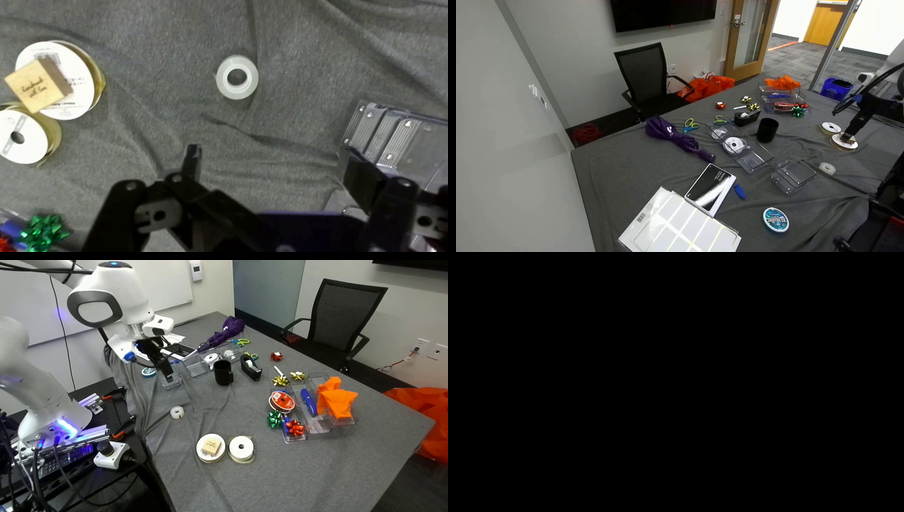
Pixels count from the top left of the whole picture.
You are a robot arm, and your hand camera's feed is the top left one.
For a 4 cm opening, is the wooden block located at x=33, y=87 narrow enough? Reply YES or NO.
NO.
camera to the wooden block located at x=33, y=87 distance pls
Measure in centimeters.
32.6
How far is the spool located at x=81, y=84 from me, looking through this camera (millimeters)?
339
